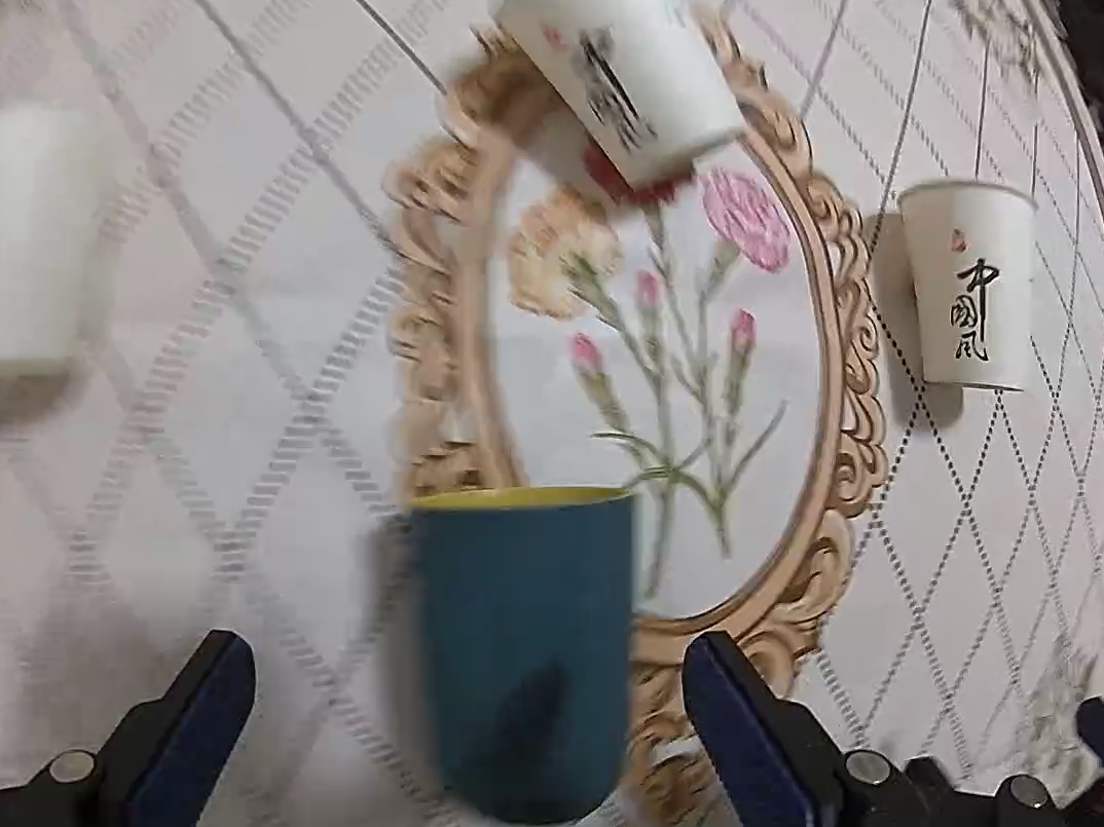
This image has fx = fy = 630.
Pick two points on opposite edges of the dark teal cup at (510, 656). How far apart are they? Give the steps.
True size ≈ 6.9 cm
Edges: (423, 658), (629, 654)
Apparent size = √((629 − 423)² + (658 − 654)²) = 206 px
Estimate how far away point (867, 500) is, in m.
0.272
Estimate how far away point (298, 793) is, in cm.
25.2
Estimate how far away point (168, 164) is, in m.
0.250
